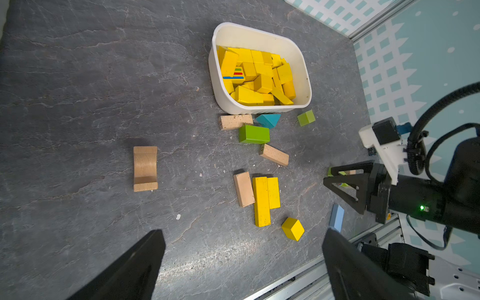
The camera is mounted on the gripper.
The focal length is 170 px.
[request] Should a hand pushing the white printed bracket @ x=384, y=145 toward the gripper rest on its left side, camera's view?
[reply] no
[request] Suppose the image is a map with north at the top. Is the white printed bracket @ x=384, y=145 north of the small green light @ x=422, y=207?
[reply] yes
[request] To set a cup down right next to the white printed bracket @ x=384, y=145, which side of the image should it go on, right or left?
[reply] right
